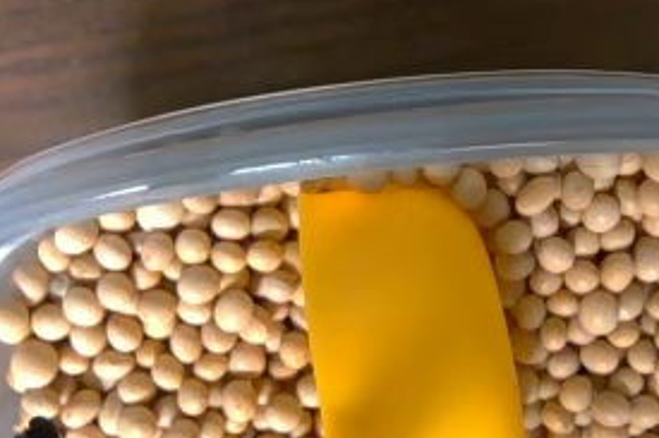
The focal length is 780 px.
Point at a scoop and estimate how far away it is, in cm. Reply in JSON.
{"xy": [406, 312], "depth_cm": 13.0}
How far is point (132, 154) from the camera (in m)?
0.117
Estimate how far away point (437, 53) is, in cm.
18.0
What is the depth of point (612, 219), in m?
0.138
